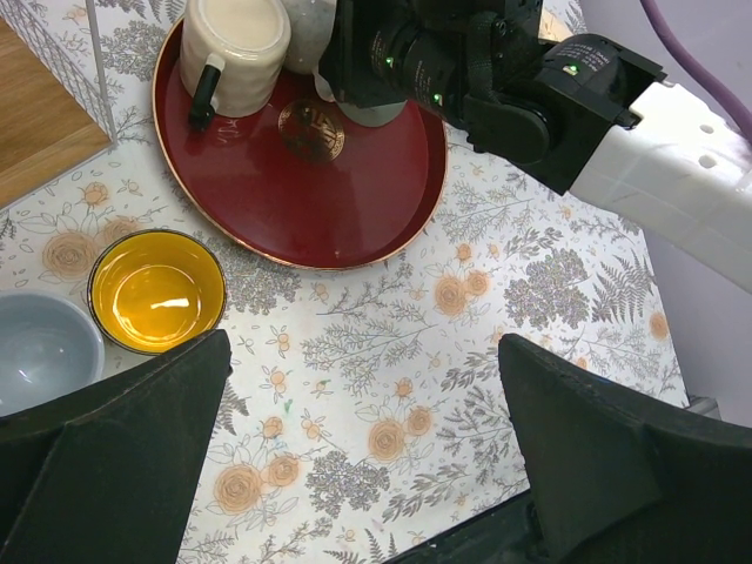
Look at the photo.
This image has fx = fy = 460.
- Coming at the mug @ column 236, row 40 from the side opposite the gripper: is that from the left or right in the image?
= left
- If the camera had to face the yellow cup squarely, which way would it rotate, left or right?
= left
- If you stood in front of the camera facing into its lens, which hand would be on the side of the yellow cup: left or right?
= right
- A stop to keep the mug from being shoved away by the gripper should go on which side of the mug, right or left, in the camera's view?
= left
